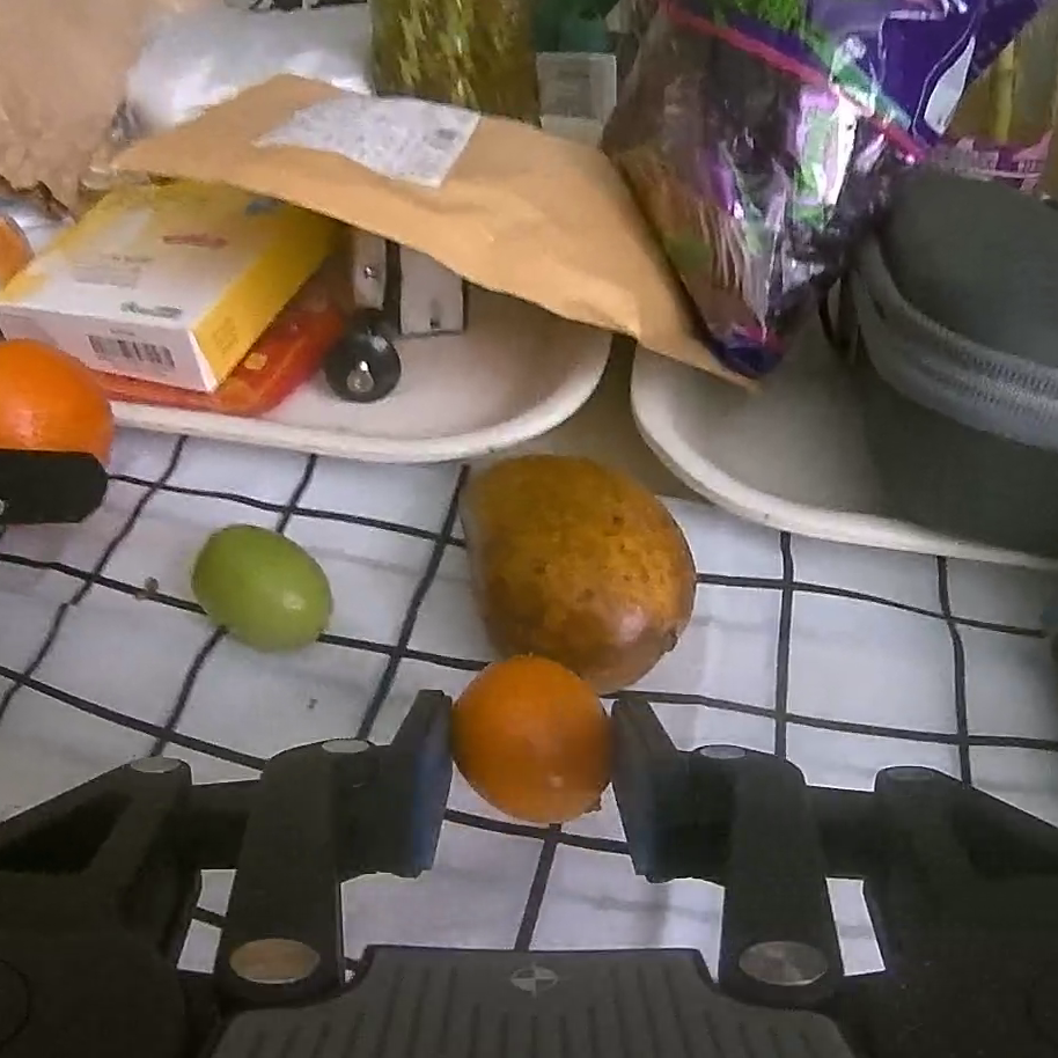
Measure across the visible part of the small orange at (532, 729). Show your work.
True span: about 2.7 cm
Edge pixels: (529, 823), (536, 656)
Span in pixels = sqrt((536 - 529)^2 + (823 - 656)^2) = 167 px
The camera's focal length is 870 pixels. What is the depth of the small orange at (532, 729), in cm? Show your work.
Depth = focal length * true span / span in pixels = 870 * 2.7 / 167 = 14.1 cm
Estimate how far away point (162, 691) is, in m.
0.20
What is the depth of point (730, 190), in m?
0.24
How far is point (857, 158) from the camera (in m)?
0.23
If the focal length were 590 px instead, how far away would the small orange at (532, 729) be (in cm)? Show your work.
Depth = focal length * true span / span in pixels = 590 * 2.7 / 167 = 9.5 cm
